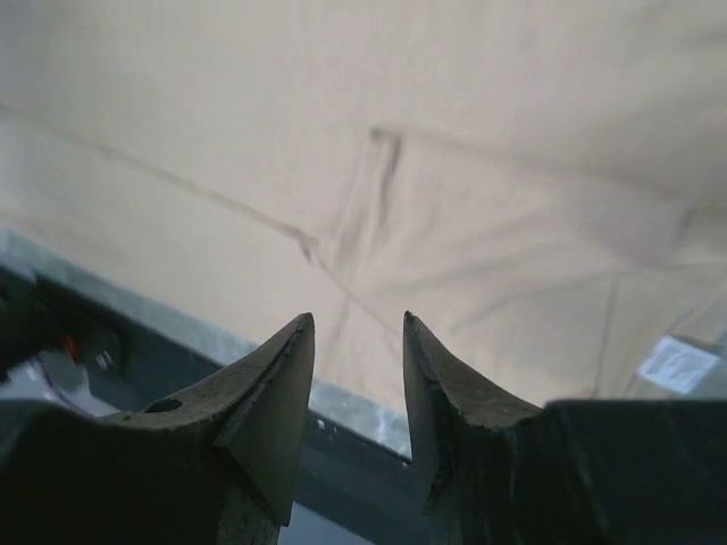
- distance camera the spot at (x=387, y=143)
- Along the camera's viewing axis, the spot at (x=387, y=143) is 27.1 cm out.
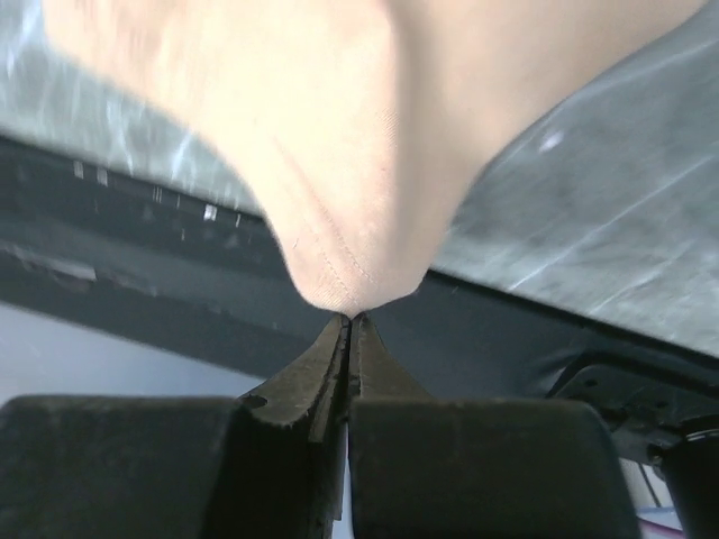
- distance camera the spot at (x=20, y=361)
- Along the camera's viewing axis, the spot at (x=20, y=361) is 31.1 cm out.
